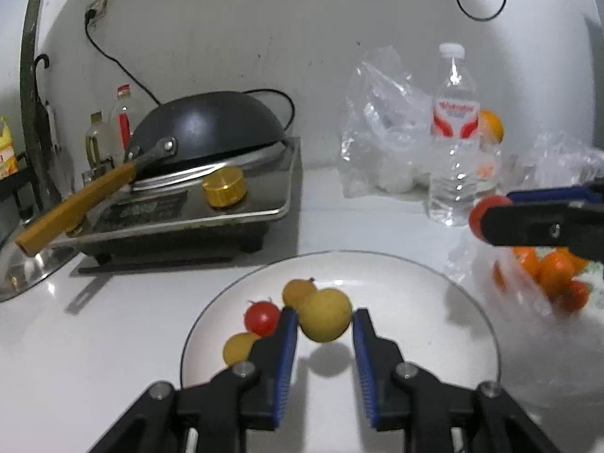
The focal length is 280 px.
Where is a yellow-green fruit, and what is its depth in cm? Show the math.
Location: (325, 311)
Endpoints: (305, 335), (345, 295)
Size in pixels = sqrt((345 - 305)^2 + (335 - 295)^2) = 57 px
Actual size: about 2.4 cm
Distance = focal length * actual size / size in pixels = 280 * 2.4 / 57 = 11.8 cm
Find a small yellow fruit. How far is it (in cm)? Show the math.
Location: (297, 289)
Endpoints: (283, 303), (310, 279)
Size in pixels = sqrt((310 - 283)^2 + (303 - 279)^2) = 36 px
Actual size: about 2.5 cm
Distance = focal length * actual size / size in pixels = 280 * 2.5 / 36 = 19.4 cm
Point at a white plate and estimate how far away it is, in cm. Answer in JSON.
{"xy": [325, 451], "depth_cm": 10.7}
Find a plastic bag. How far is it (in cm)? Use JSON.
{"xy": [386, 131], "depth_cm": 36.2}
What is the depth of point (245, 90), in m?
0.56
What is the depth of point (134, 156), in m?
0.32
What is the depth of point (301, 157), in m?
0.64
